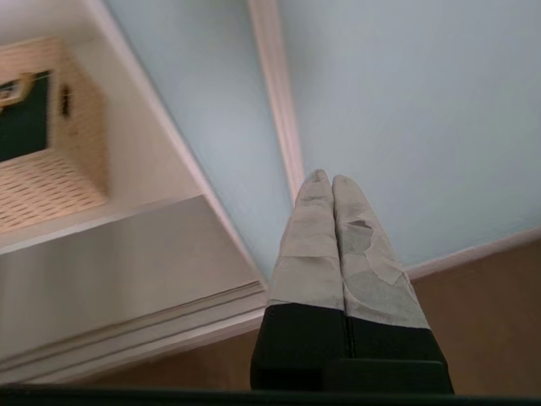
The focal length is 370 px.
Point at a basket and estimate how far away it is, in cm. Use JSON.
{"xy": [14, 168], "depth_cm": 46.7}
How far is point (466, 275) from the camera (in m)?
1.020
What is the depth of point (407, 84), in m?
0.390
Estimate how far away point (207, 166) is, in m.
0.447
